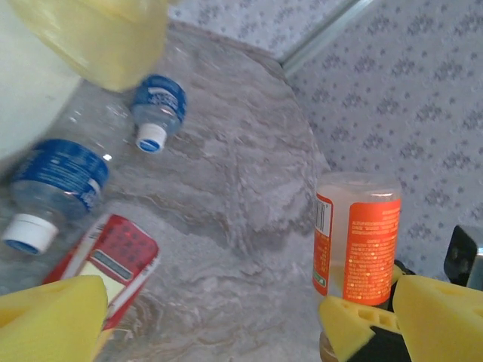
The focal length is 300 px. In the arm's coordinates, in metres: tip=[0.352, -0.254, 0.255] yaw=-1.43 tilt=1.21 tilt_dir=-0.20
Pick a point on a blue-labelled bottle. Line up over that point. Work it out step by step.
Blue-labelled bottle: at (59, 181)
Going straight down, the gripper lands at: (58, 353)
Gap right in the picture ≈ -0.054 m
Gap up in the picture ≈ 0.110 m
Picture right, in the arm's axes = (cos(yaw), sin(yaw)) = (cos(-1.43), sin(-1.43)) = (0.140, -0.990)
Picture up, in the arm's axes = (-sin(yaw), cos(yaw)) = (0.990, 0.140)
Move = gap right × picture right + gap up × picture up = -0.054 × (0.140, -0.990) + 0.110 × (0.990, 0.140) = (0.101, 0.069) m
Target = tip + move = (0.352, -0.254) + (0.101, 0.069) = (0.453, -0.185) m
Length of the move = √(0.101² + 0.069²) = 0.122 m
Already lined up (within 0.02 m)? 0.122 ≥ 0.02, so no
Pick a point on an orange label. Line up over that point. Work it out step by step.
Orange label: at (373, 222)
Going straight down, the gripper lands at: (58, 353)
Gap right in the picture ≈ 0.109 m
Gap up in the picture ≈ 0.065 m
Picture right, in the arm's axes = (cos(yaw), sin(yaw)) = (cos(-1.43), sin(-1.43)) = (0.140, -0.990)
Picture up, in the arm's axes = (-sin(yaw), cos(yaw)) = (0.990, 0.140)
Move = gap right × picture right + gap up × picture up = 0.109 × (0.140, -0.990) + 0.065 × (0.990, 0.140) = (0.080, -0.099) m
Target = tip + move = (0.352, -0.254) + (0.080, -0.099) = (0.432, -0.353) m
Length of the move = √(0.080² + (-0.099)²) = 0.127 m
Already lined up (within 0.02 m)? 0.127 ≥ 0.02, so no
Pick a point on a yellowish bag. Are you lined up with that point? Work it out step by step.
Yellowish bag: at (109, 39)
Going straight down, the gripper lands at: (58, 353)
Gap right in the picture ≈ -0.065 m, ignoring height (the point only appears right of the landing spot because of the viewpoint)
Gap up in the picture ≈ 0.102 m
Picture right, in the arm's axes = (cos(yaw), sin(yaw)) = (cos(-1.43), sin(-1.43)) = (0.140, -0.990)
Picture up, in the arm's axes = (-sin(yaw), cos(yaw)) = (0.990, 0.140)
Move = gap right × picture right + gap up × picture up = -0.065 × (0.140, -0.990) + 0.102 × (0.990, 0.140) = (0.092, 0.079) m
Target = tip + move = (0.352, -0.254) + (0.092, 0.079) = (0.444, -0.175) m
Length of the move = √(0.092² + 0.079²) = 0.121 m
Lined up (within 0.02 m)? 0.121 ≥ 0.02, so no
